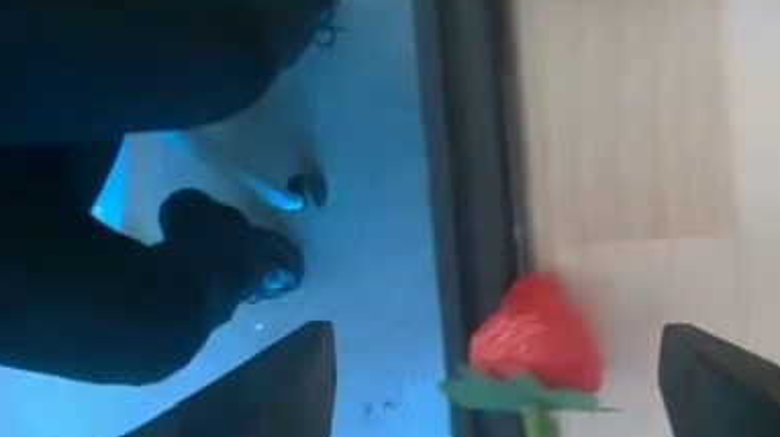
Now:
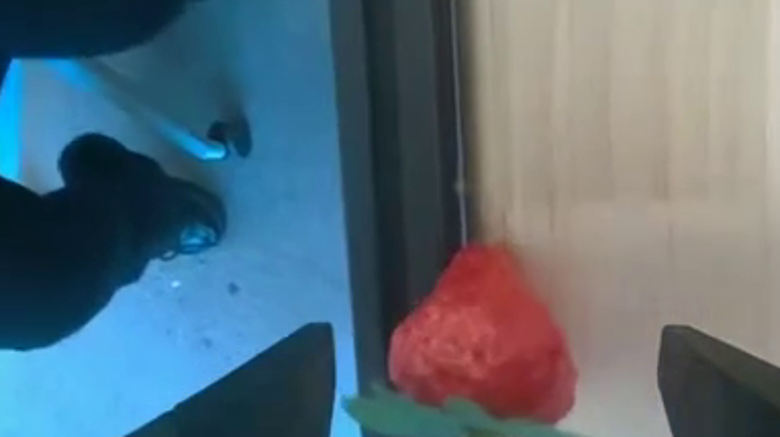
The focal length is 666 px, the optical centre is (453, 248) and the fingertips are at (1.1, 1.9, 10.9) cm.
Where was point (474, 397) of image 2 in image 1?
[531, 373]
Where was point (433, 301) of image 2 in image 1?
[500, 313]
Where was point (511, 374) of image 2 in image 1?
[557, 360]
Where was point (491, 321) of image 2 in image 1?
[542, 325]
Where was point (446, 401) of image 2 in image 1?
[510, 377]
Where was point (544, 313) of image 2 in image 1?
[579, 321]
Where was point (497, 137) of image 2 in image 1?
[542, 196]
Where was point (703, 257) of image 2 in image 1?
[694, 282]
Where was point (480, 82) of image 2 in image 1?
[529, 158]
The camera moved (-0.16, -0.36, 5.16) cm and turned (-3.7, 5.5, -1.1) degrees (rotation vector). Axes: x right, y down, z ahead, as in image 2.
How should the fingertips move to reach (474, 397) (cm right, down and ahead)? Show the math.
Match in image 1: (531, 373)
Lens distortion: small
With the camera's turn undone = (531, 373) rotated by (3.7, -5.5, 1.1) degrees = (464, 329)
Shift in y = 329 − 397 = -68 px
Pixels from centre = 329 − 248 = 81 px
Depth = (focal length × move down − pixels from centre × move ahead) ÷ shift = (666 × (-0.36) − 81 × 5.16) ÷ (-68) = (-239.76 − 417.96) ÷ (-68) = -657.72 ÷ (-68) = 9.7 cm
Right of the camera = (x − centre x) × depth ÷ focal length = (474 − 453) × 9.7 ÷ 666 = 0.3 cm
Down from the camera = (y − centre y) × depth ÷ focal length = (397 − 248) × 9.7 ÷ 666 = 2.2 cm
From the fingertips = (right, down, depth) − fingertips = (0.3, 2.2, 9.7) − (1.1, 1.9, 10.9) = (-0.8, 0.3, -1.2) cm
Is that point where the fingertips would close? yes
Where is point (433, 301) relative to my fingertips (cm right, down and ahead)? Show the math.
Match in image 1: (500, 313)
Lens distortion: small
With the camera's turn undone = (500, 313) rotated by (3.7, -5.5, 1.1) degrees = (435, 270)
Shift in y = 270 − 301 = -31 px
Pixels from centre = 270 − 248 = 22 px
Depth = (focal length × move down − pixels from centre × move ahead) ÷ shift = (666 × (-0.36) − 22 × 5.16) ÷ (-31) = (-239.76 − 113.52) ÷ (-31) = -353.28 ÷ (-31) = 11.4 cm
Right of the camera = (x − centre x) × depth ÷ focal length = (433 − 453) × 11.4 ÷ 666 = -0.3 cm
Down from the camera = (y − centre y) × depth ÷ focal length = (301 − 248) × 11.4 ÷ 666 = 0.9 cm
From the fingertips = (right, down, depth) − fingertips = (-0.3, 0.9, 11.4) − (1.1, 1.9, 10.9) = (-1.4, -1.0, 0.5) cm
Is that point where the fingertips would close? maybe
